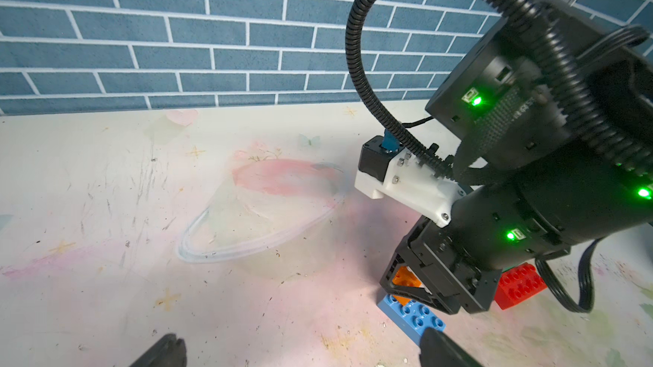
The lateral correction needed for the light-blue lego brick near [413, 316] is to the right.
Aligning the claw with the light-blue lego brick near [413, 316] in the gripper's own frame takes 11.7 centimetres to the right and 13.9 centimetres down.
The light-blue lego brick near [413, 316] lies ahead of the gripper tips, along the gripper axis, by 11.8 centimetres.
